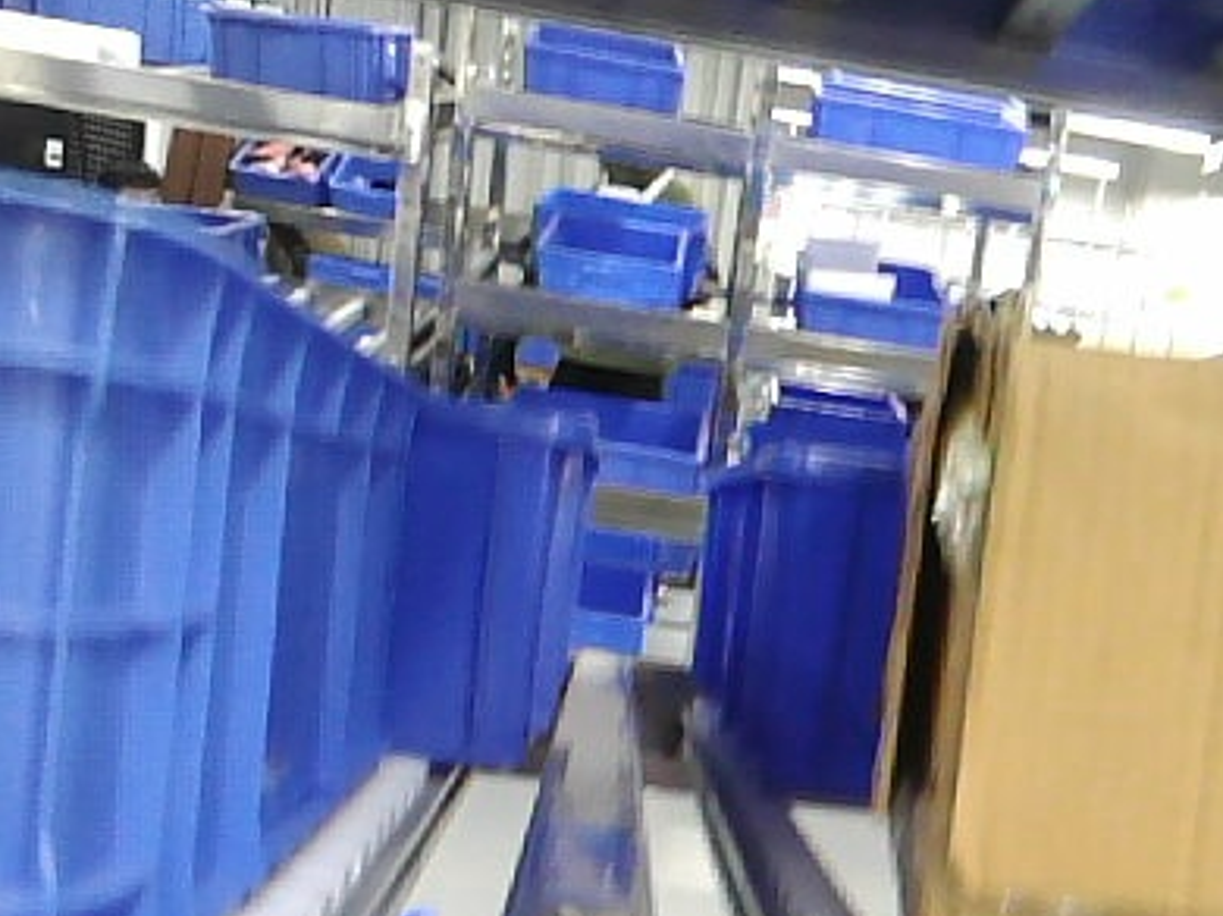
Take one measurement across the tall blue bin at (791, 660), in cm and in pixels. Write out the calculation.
True size ≈ 16.8 cm
Opposite edges: (777, 791), (816, 445)
Size in the image = √((816 − 777)² + (791 − 445)²) = 348 px
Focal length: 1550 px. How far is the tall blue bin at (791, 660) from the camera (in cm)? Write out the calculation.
Distance from the camera = focal length × true size / size in the image = 1550 × 16.8 / 348 = 74.8 cm
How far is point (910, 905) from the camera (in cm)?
46.4
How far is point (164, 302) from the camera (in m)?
0.301
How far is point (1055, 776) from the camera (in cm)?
41.4
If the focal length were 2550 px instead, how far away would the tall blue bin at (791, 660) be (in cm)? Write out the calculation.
Distance from the camera = focal length × true size / size in the image = 2550 × 16.8 / 348 = 123.1 cm
